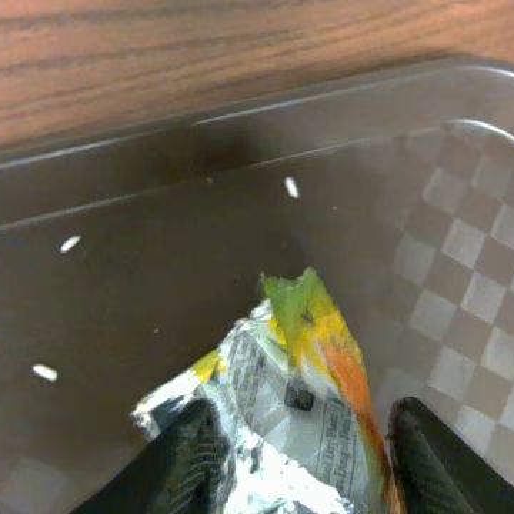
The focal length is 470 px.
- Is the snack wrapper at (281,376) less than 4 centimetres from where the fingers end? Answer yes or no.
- Yes
